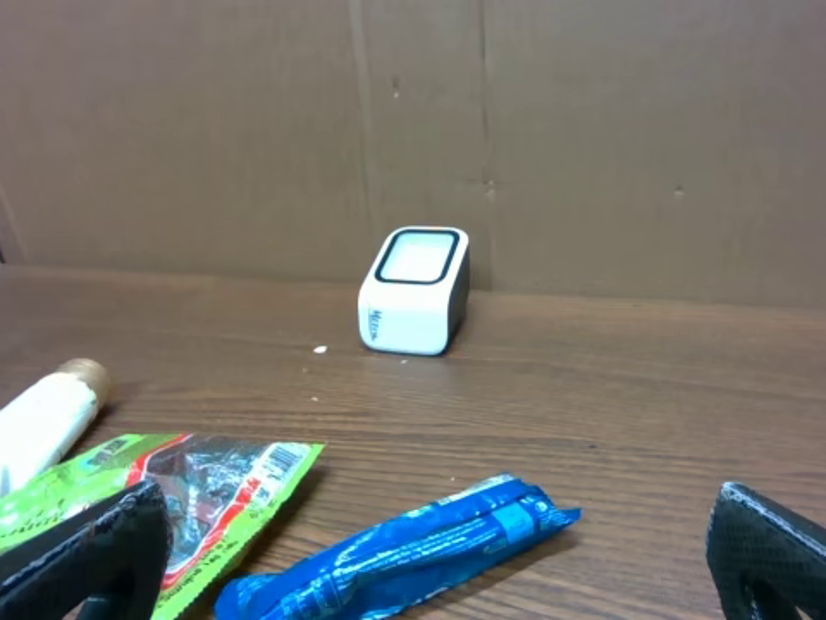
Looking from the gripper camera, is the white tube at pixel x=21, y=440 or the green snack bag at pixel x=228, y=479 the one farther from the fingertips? The white tube.
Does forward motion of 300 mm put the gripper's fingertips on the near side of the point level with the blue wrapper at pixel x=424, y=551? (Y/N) N.
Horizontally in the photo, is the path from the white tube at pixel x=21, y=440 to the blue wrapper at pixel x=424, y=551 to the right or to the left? Right.
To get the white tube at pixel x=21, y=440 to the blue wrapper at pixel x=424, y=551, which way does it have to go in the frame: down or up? Down.
